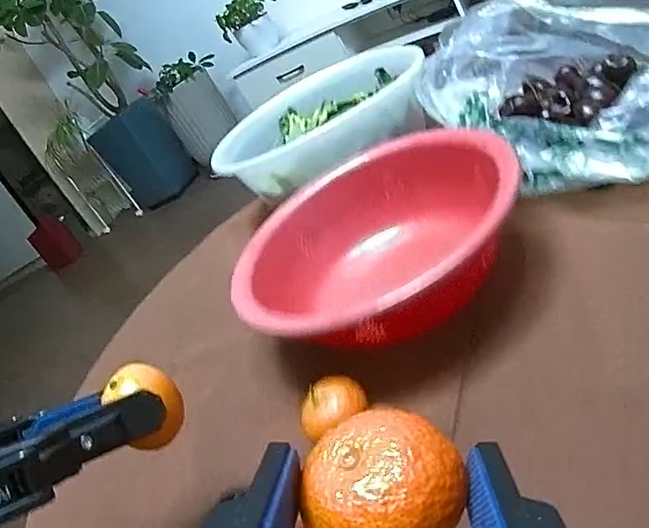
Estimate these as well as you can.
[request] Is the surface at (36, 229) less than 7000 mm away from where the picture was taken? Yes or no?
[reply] yes
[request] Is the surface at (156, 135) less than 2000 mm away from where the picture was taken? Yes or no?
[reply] no
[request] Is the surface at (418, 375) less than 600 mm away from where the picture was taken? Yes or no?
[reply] yes
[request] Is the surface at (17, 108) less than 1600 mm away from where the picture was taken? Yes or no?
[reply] no
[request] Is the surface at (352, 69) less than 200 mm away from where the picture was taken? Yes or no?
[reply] no
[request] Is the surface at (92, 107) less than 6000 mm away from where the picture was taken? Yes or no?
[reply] yes
